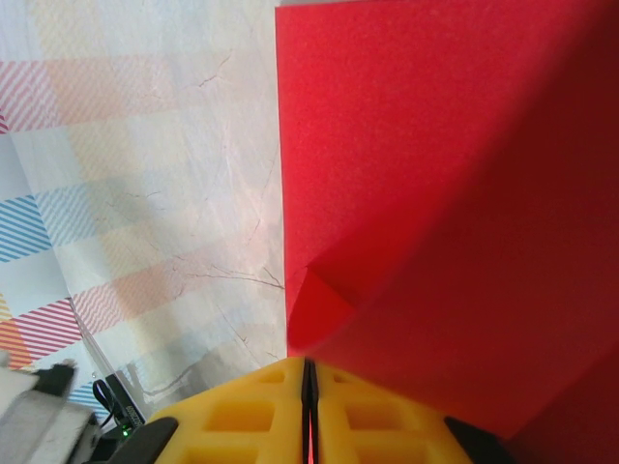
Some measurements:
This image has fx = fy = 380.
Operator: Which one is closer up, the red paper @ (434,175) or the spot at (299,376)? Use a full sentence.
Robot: Between the red paper @ (434,175) and the spot at (299,376), the lens is nearest to the red paper @ (434,175).
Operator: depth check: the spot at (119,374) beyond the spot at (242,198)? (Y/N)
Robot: Y.
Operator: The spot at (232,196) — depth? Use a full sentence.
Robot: The z-distance from the camera to the spot at (232,196) is 10.1 centimeters.
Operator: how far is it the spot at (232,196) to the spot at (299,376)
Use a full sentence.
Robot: Measured in 3D, the distance from the spot at (232,196) to the spot at (299,376) is 4.9 centimeters.
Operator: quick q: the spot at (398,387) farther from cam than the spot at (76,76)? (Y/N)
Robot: N.
